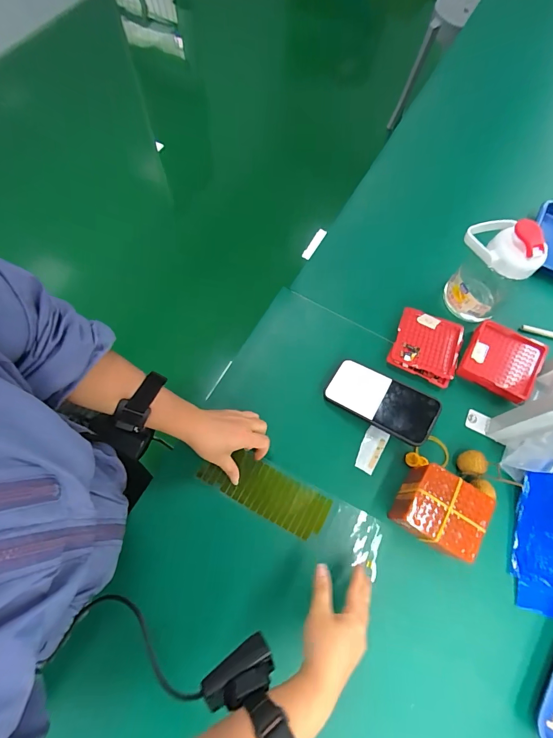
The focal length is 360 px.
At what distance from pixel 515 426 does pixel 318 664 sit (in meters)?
0.374

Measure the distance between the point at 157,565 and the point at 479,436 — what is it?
49.7 centimetres

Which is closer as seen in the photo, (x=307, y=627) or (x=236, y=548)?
(x=307, y=627)

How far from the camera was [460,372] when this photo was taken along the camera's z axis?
1.810 ft

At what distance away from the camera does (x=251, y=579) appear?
0.489 meters

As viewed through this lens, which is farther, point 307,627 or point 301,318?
point 301,318

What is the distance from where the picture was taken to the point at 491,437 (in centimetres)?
53.1

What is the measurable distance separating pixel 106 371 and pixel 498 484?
539 millimetres

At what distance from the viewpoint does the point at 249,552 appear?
50.3 cm

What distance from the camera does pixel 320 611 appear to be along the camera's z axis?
14.96 inches

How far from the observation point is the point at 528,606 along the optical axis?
0.465 metres

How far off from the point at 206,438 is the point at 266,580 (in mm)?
220

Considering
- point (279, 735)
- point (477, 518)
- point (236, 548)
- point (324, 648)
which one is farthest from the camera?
point (236, 548)

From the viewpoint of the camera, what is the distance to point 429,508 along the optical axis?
44.0 centimetres

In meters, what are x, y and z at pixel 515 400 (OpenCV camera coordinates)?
(0.352, 0.047, 0.529)

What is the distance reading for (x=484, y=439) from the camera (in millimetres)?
534

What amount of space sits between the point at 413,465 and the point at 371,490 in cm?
7.3

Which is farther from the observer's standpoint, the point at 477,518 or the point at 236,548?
the point at 236,548

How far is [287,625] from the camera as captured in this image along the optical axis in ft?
1.501

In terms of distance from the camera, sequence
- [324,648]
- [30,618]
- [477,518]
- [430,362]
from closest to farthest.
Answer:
[30,618]
[324,648]
[477,518]
[430,362]

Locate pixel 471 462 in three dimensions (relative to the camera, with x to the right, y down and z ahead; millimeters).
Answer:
(271, 130, 498)

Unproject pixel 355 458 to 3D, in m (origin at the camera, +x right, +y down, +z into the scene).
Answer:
(0.115, 0.130, 0.520)

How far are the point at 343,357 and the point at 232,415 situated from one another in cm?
19.7
